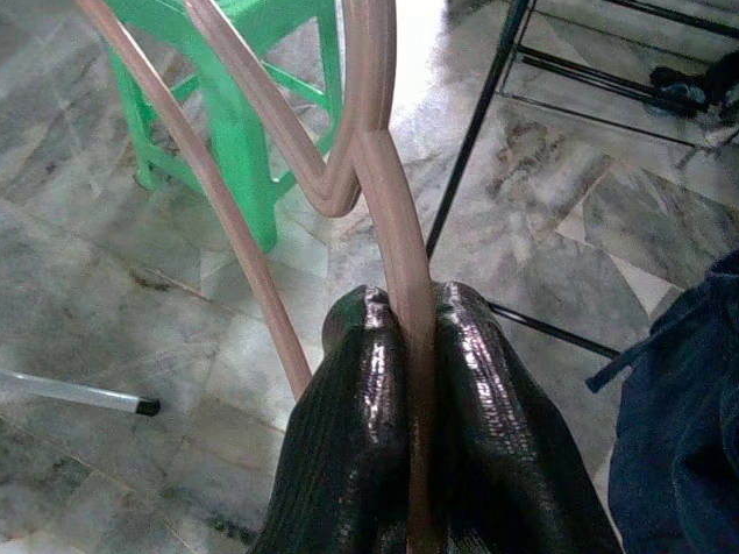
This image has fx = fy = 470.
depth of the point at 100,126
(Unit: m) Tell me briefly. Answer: The point at 100,126 sits about 1.006 metres away.
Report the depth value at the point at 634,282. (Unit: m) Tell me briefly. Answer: It's roughly 0.949 metres from the lens.
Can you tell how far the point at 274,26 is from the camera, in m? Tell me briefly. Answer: I'd say 0.618 metres.
